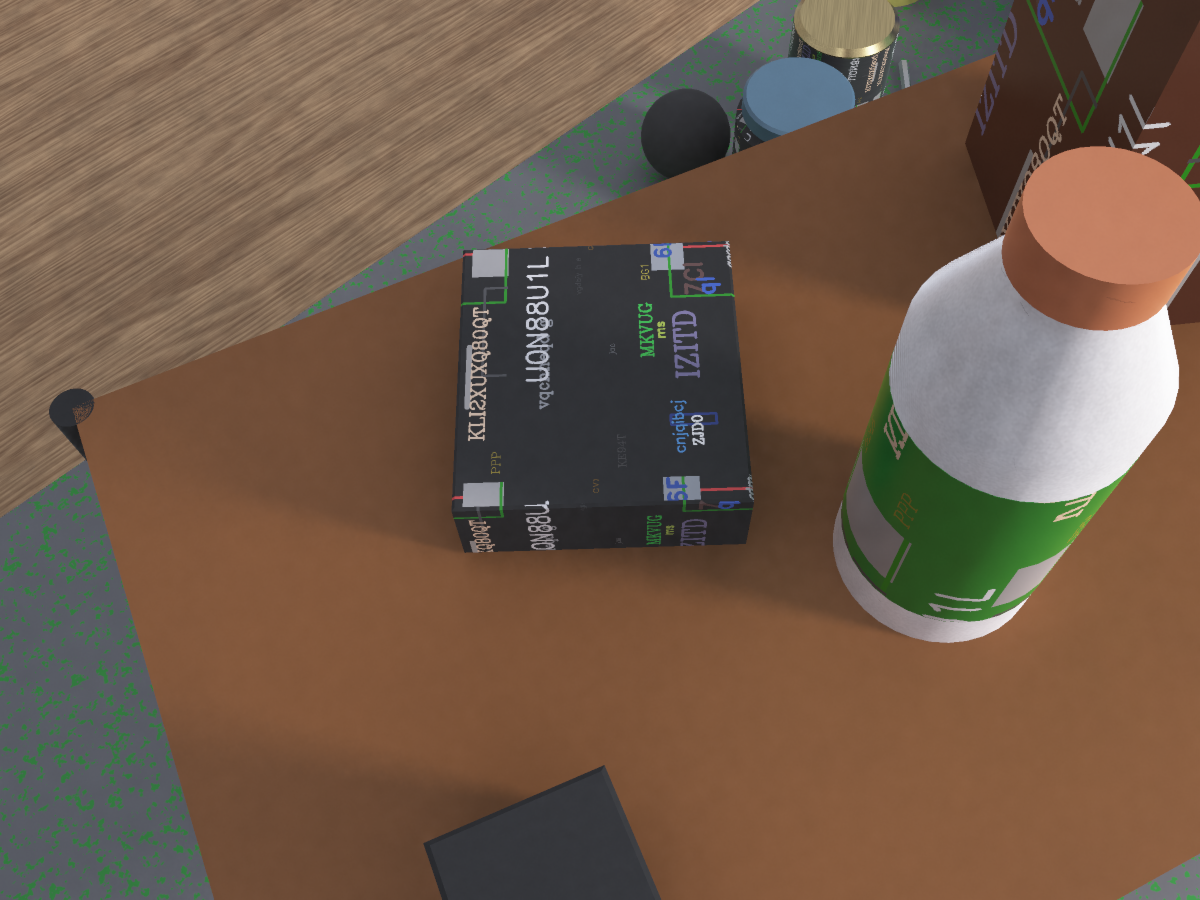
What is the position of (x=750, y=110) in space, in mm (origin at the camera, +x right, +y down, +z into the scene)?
(97, -219, 749)

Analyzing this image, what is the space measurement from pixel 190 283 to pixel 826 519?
1.609 meters

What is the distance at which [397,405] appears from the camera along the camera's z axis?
1.120 feet

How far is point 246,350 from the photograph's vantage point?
1.156 ft

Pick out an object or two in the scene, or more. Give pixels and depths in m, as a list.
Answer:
- bottle [1018, 397]: 0.213 m
- ball [684, 132]: 0.835 m

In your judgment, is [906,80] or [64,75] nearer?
[906,80]

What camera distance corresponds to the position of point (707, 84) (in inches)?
36.95

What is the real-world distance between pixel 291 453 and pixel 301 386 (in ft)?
0.075

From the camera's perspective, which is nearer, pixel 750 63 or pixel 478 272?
pixel 478 272

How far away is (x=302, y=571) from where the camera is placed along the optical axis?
1.038 feet

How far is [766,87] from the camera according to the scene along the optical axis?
0.757 metres

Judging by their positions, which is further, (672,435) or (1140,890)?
(1140,890)

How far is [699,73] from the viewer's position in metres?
0.945

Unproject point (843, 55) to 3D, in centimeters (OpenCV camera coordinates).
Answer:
(16.8, -27.2, 80.0)

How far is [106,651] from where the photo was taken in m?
0.717

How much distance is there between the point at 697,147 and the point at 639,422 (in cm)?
57.7

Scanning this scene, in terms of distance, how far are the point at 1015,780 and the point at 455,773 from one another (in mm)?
138

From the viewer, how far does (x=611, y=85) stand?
193.0 centimetres
